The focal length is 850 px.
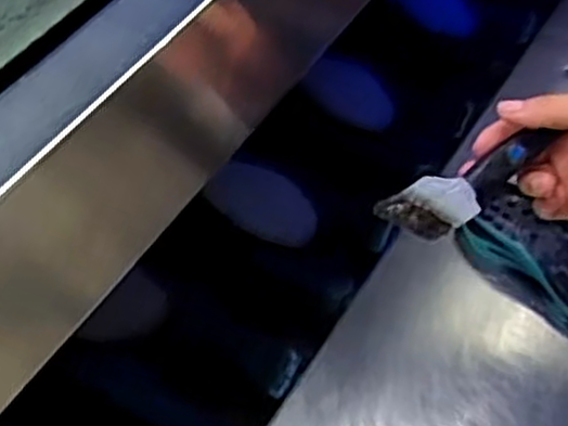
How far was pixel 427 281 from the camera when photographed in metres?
0.795

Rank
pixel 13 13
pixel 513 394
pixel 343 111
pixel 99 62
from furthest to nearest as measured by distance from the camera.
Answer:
pixel 343 111 → pixel 513 394 → pixel 13 13 → pixel 99 62

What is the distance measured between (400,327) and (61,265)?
0.306 metres

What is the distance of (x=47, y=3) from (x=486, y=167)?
0.853 ft

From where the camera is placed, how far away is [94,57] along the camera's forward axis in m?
0.351

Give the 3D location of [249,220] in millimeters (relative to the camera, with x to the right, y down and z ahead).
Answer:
(-35, 8, 880)

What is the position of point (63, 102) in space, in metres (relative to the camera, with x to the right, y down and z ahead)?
(-0.088, -0.044, 0.335)

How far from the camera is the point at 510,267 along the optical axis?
0.791 m

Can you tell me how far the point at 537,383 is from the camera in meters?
0.734

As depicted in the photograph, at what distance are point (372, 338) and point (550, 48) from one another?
0.488 m

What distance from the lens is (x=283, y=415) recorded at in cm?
70.1

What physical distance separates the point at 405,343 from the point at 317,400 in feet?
0.326

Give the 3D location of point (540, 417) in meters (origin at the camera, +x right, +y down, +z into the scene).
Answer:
(0.210, 0.168, 0.712)

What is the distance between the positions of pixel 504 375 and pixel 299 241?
26.2 centimetres

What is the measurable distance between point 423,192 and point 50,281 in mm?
387

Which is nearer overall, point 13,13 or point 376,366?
point 13,13

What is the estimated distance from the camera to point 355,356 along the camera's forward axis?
2.432 feet

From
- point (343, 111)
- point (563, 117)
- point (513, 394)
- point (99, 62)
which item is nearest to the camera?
point (99, 62)

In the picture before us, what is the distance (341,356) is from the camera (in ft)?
2.427

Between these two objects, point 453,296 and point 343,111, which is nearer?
point 453,296

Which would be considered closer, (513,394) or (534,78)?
(513,394)

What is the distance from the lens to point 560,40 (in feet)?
3.456

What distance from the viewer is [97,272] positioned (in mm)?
763
